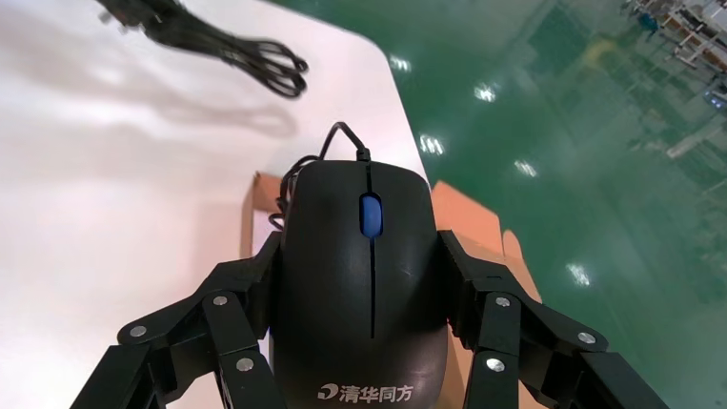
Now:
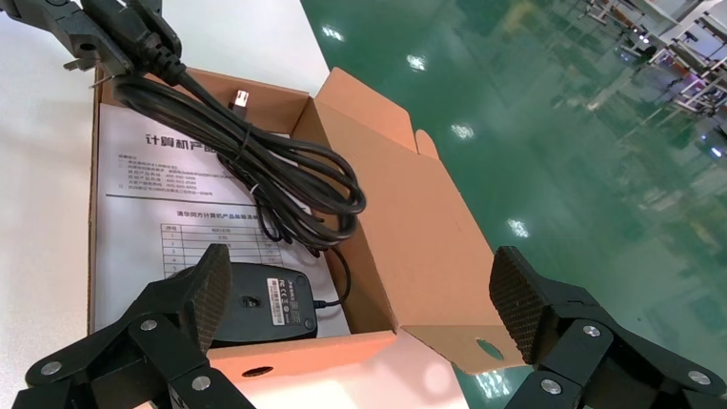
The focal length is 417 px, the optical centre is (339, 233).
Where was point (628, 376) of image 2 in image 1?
on the gripper
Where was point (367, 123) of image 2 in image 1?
[460, 222]
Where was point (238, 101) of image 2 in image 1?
hidden
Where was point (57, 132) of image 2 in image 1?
[216, 231]
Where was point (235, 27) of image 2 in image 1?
[343, 115]
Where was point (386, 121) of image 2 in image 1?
[476, 219]
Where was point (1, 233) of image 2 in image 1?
hidden
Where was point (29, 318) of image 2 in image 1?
[205, 397]
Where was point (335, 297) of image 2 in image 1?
hidden
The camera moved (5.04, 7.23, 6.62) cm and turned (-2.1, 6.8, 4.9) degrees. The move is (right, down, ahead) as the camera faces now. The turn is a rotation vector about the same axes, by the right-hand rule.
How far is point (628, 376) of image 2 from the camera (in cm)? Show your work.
In image 1: it moves with the camera, so can't triangulate
Depth by eye ≈ 9.2 cm
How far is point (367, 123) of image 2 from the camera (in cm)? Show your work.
In image 1: (460, 222)
Lens distortion: small
Without the rotation = (460, 222) rotated by (2.1, -6.8, -4.9) degrees = (406, 199)
Parallax in y = 199 − 123 = 76 px
Pixels from centre = 199 − 233 = -34 px
Depth = (focal length × move down − pixels from centre × move ahead) / parallax = (417 × 7.23 − (-34) × 6.62) / 76 = (3014.91 − (-225.08)) / 76 = 3239.99 / 76 = 42.6 cm
